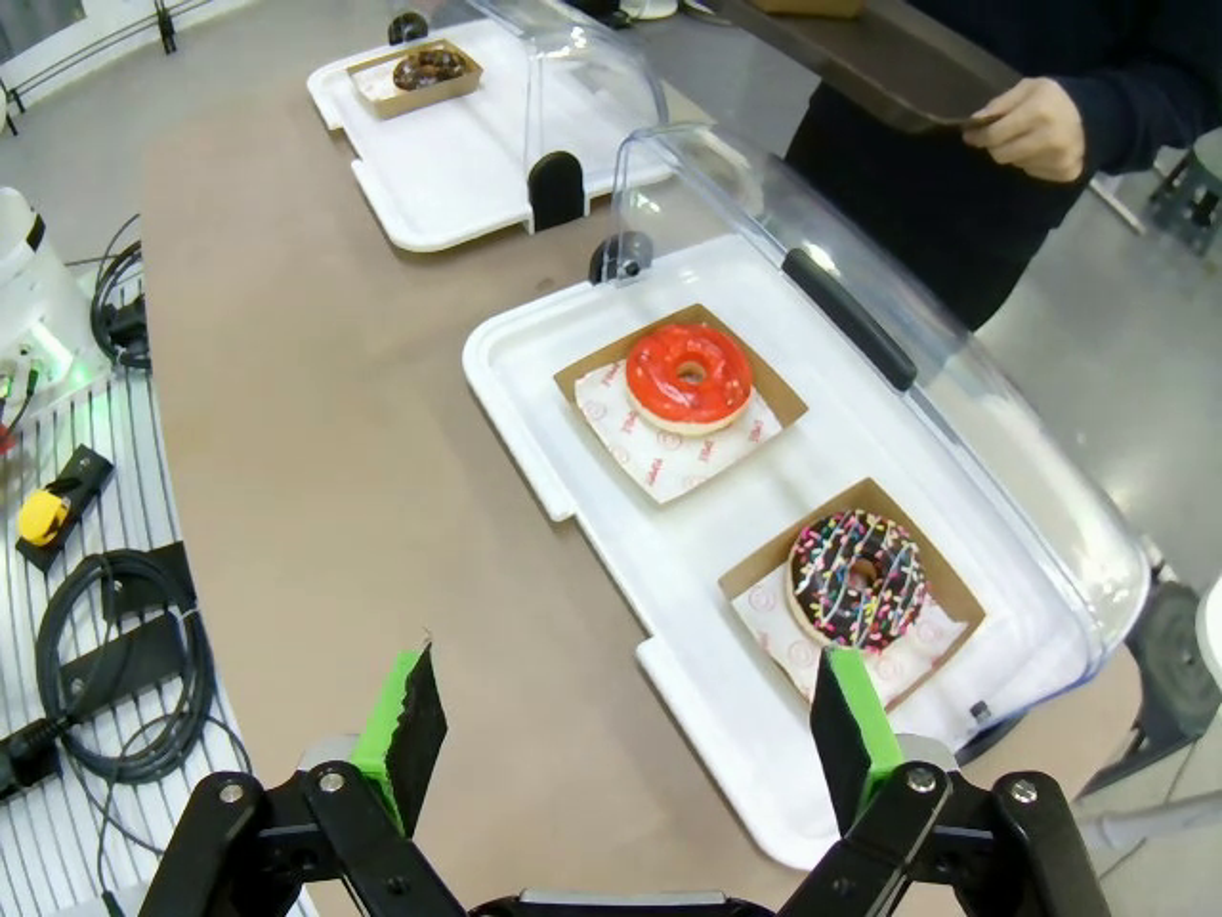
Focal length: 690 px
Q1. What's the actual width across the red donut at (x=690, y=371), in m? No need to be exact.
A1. approximately 0.09 m

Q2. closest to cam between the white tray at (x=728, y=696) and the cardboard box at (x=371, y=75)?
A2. the white tray

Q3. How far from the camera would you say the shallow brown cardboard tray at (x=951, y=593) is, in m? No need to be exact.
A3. approximately 0.42 m

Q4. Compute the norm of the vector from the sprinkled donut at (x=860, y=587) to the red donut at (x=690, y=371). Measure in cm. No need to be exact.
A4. approximately 20 cm

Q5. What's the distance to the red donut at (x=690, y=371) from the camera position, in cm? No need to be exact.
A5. approximately 50 cm

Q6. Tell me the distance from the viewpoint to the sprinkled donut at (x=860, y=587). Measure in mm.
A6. approximately 414 mm

